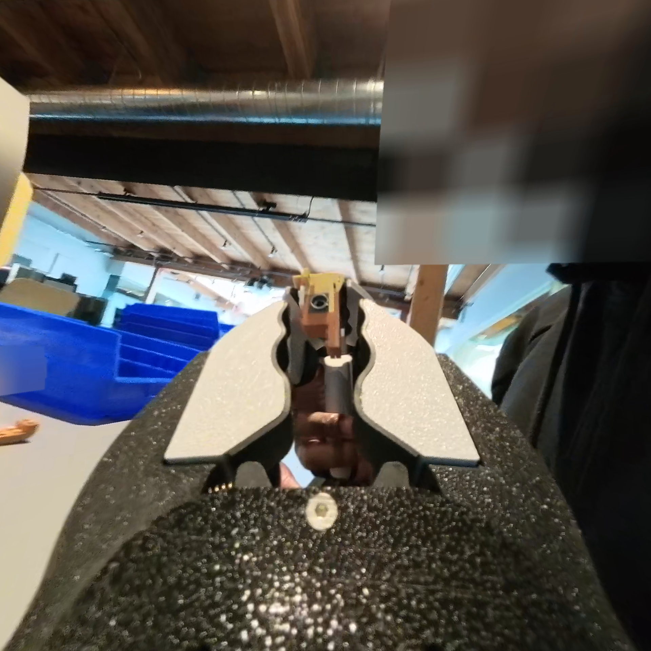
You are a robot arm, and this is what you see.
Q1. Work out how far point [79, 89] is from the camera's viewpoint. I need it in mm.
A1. 2372 mm

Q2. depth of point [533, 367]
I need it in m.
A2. 0.250 m

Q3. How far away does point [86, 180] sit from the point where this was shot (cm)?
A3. 480.1 cm

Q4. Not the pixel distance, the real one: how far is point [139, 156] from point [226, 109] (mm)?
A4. 1485 mm

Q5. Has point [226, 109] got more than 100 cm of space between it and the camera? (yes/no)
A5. yes

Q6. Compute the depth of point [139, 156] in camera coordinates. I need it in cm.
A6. 288.7 cm

